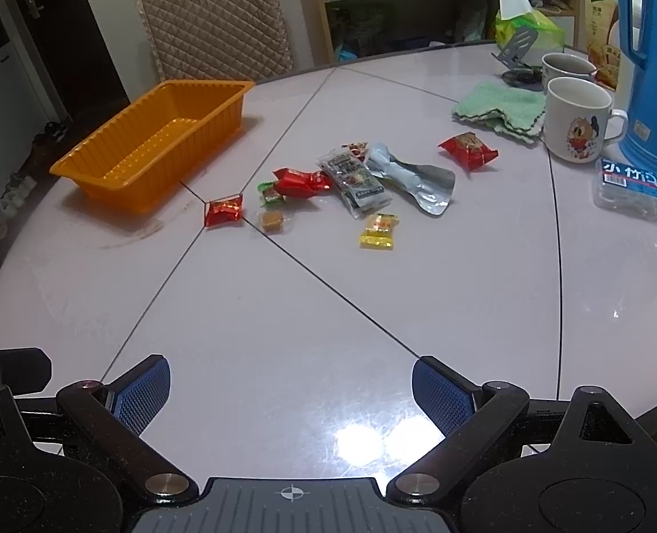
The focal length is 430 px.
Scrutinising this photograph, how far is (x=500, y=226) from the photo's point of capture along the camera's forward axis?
40.7cm

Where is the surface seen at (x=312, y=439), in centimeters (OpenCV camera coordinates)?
(-1.0, 12.6, 29.4)

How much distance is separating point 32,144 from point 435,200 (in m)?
3.034

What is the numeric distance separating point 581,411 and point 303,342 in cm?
28.9

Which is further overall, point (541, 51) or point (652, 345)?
point (541, 51)

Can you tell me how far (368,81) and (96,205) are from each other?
0.479 m

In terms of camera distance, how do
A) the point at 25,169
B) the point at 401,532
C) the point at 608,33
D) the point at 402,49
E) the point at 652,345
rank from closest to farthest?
1. the point at 401,532
2. the point at 652,345
3. the point at 608,33
4. the point at 402,49
5. the point at 25,169

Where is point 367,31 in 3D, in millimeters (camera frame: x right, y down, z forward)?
(157, -854, 1387)

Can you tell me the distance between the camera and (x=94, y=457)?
66 millimetres

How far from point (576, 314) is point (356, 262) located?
210mm

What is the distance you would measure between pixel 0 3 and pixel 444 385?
3.513 metres

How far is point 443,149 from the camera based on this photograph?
1.668ft

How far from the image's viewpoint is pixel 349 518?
0.051 meters

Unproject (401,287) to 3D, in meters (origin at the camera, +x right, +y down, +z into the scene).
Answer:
(0.065, 0.019, 0.376)

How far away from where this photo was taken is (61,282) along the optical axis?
0.450 m

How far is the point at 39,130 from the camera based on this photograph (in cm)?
251.0

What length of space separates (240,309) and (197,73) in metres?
1.109

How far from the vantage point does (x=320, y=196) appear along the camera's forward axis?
479mm

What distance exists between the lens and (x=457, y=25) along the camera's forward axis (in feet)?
4.304

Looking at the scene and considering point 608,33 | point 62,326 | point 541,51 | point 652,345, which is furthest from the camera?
point 541,51

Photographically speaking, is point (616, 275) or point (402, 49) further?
point (402, 49)

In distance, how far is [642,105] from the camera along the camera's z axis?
1.279 feet
